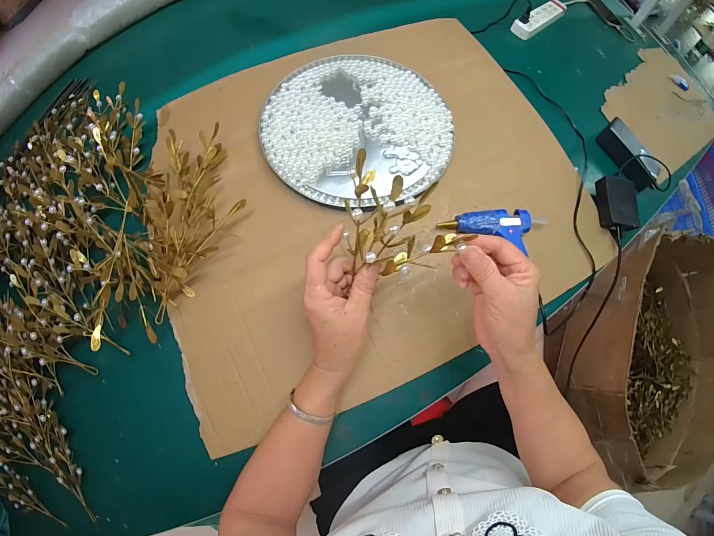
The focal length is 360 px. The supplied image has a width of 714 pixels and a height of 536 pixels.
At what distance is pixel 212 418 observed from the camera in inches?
14.48

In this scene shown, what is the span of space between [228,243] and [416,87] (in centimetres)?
34.6

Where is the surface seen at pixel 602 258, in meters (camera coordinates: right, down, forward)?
(0.362, -0.015, 0.432)

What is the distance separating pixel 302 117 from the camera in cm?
44.8

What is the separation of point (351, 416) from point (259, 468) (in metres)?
0.121

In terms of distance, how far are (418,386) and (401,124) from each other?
33.8 cm

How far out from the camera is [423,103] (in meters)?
0.462

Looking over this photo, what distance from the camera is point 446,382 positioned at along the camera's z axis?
404 mm

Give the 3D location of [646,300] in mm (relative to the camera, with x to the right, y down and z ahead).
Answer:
(791, 88, 727)

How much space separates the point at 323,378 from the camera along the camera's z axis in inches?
13.17

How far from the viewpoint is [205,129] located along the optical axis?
46.7 centimetres

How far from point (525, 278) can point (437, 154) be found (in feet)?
0.759

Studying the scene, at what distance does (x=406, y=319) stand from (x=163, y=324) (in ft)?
0.977

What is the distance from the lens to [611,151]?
49.1cm

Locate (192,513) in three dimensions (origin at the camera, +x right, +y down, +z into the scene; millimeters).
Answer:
(-208, 314, 337)

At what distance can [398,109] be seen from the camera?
0.455m

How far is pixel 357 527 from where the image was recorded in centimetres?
24.5

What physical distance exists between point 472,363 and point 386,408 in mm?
119
